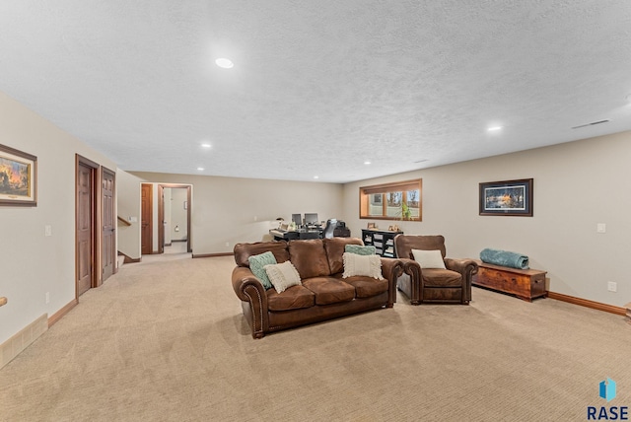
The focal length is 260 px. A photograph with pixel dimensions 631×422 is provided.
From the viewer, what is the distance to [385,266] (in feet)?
12.0

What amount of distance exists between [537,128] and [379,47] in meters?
2.81

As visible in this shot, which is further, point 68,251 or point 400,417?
point 68,251

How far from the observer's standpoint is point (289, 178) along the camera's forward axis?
807 centimetres

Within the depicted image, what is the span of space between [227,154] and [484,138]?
4.03 metres

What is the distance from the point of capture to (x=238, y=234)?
7.82m

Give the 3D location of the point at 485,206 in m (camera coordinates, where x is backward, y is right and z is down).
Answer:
(-4.89, 3.16, -0.08)

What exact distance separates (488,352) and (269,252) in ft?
8.39

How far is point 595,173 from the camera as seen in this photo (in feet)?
11.9

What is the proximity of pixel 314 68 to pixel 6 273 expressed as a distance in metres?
3.23

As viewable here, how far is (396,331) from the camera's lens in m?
2.89

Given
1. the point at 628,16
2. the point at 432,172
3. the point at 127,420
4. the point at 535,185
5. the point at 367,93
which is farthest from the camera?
the point at 432,172

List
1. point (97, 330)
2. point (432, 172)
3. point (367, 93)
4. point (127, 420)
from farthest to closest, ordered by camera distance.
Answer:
1. point (432, 172)
2. point (97, 330)
3. point (367, 93)
4. point (127, 420)

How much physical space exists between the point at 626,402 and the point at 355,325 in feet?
6.85

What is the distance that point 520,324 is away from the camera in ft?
10.1

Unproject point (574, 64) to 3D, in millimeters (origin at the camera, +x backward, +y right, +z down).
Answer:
(-1828, 1797, -1016)

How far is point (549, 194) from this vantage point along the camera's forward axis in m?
4.05

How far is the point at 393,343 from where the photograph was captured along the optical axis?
8.63 feet

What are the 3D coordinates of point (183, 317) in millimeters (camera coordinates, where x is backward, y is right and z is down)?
(-3289, -1644, 1336)

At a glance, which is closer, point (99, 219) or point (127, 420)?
point (127, 420)

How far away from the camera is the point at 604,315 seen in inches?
133

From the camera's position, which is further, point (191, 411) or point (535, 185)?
point (535, 185)

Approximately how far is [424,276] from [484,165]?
2.67 metres
